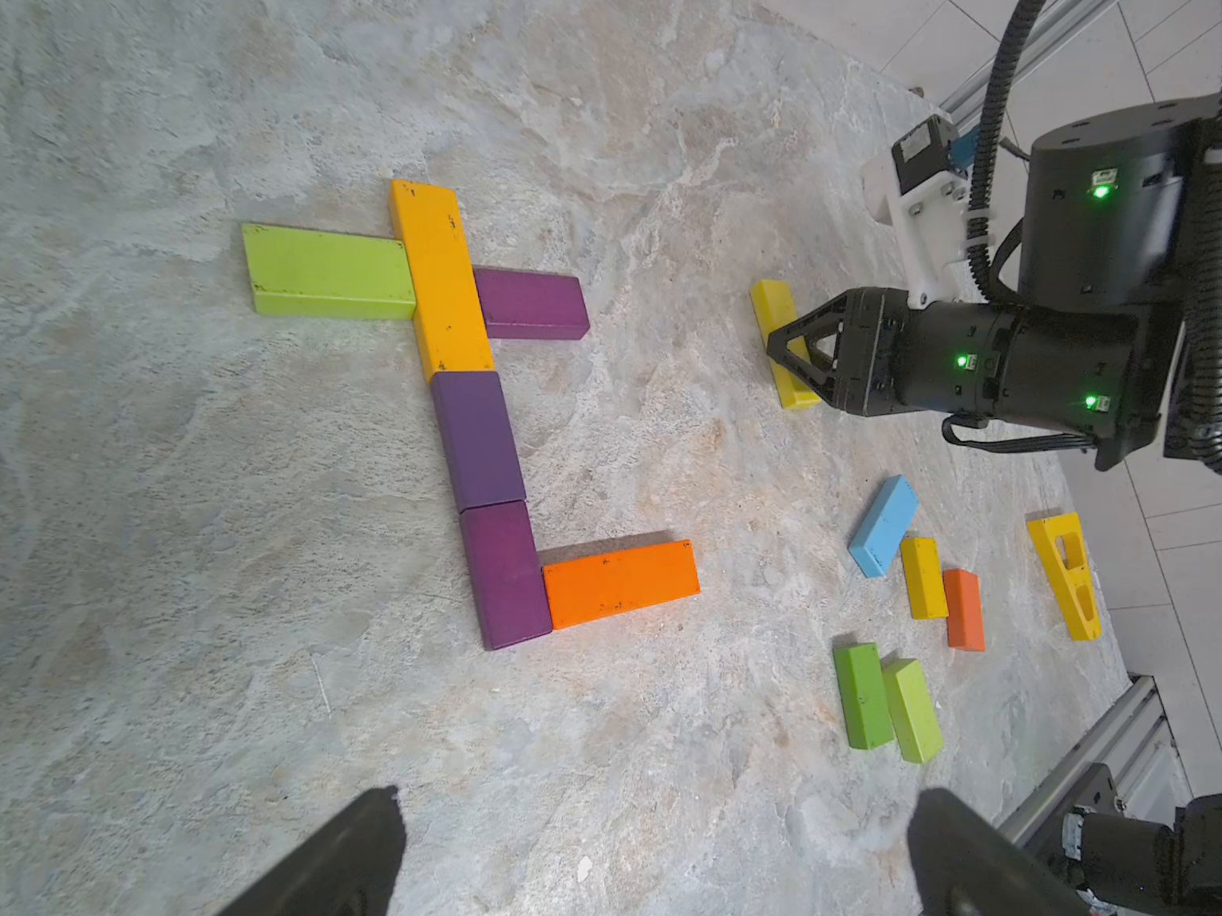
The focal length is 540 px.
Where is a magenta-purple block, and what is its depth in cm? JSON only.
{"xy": [498, 527], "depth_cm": 23.6}
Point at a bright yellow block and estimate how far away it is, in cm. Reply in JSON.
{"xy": [769, 294], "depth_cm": 37.8}
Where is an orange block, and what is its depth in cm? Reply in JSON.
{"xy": [599, 586], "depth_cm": 25.5}
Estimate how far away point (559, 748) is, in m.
0.242
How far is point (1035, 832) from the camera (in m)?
0.422
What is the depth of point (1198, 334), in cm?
22.3
